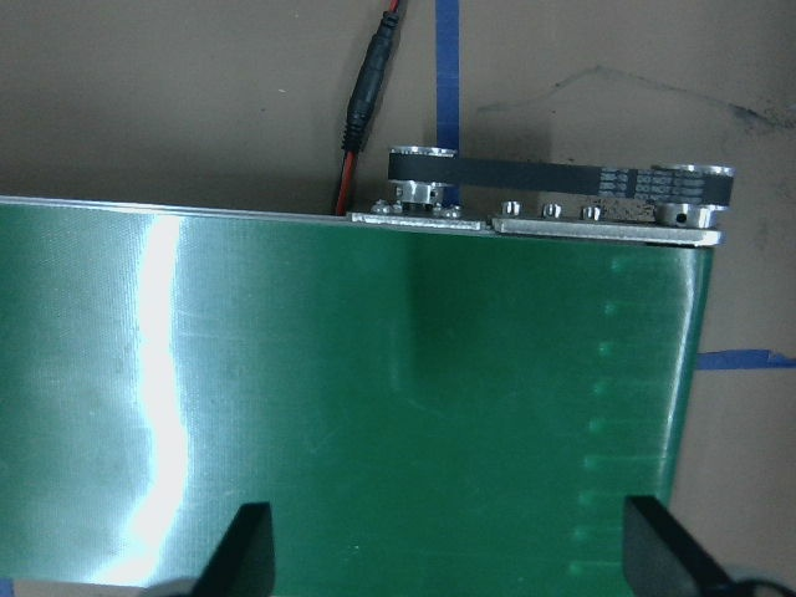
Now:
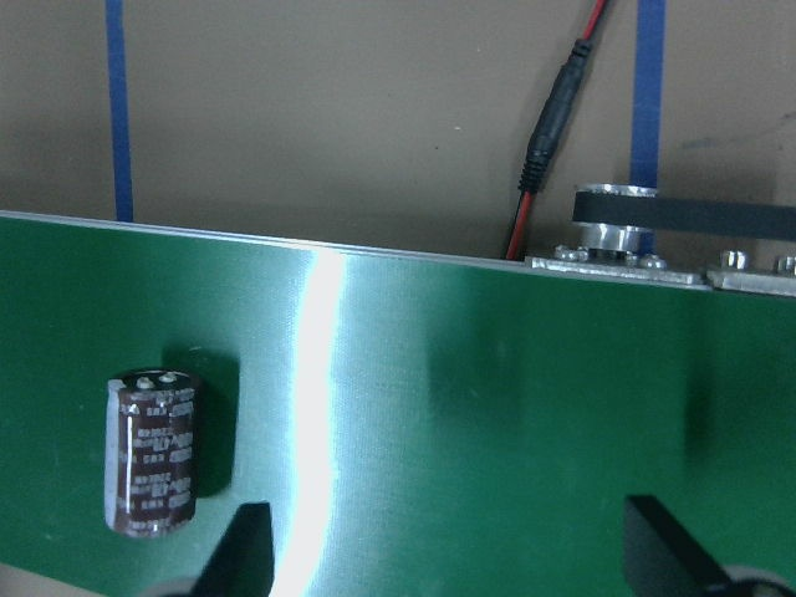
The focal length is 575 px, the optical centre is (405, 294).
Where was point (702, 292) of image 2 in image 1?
[487, 236]
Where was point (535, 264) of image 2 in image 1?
[354, 218]
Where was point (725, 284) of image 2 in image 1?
[503, 228]
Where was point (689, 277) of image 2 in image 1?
[477, 224]
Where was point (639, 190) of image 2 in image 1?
[440, 151]
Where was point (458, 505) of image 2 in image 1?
[303, 433]
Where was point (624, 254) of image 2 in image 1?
[432, 206]
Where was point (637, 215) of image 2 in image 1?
[439, 173]
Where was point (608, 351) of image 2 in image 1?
[418, 289]
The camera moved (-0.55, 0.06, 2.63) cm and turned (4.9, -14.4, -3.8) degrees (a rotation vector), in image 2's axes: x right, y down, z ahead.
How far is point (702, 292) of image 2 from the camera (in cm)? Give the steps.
In image 1: (487, 236)
Lens distortion: small
Corrected for the turn = (487, 236) rotated by (-4.9, 14.4, 3.8) degrees = (645, 294)
Shift in x = 645 - 702 = -57 px
Pixels from centre = 645 - 405 = 240 px
Depth = (focal length · move right - pixels from centre · move ahead) / shift = (575 · (-0.55) - 240 · 2.63) / (-57) = (-316.25 - 631.2) / (-57) = -947.45 / (-57) = 16.6 cm
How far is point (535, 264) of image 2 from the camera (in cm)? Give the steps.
In image 1: (354, 218)
Lens distortion: small
Corrected for the turn = (354, 218) rotated by (-4.9, 14.4, 3.8) degrees = (503, 269)
Shift in x = 503 - 535 = -32 px
Pixels from centre = 503 - 405 = 98 px
Depth = (focal length · move right - pixels from centre · move ahead) / shift = (575 · (-0.55) - 98 · 2.63) / (-32) = (-316.25 - 257.74) / (-32) = -573.99 / (-32) = 17.9 cm
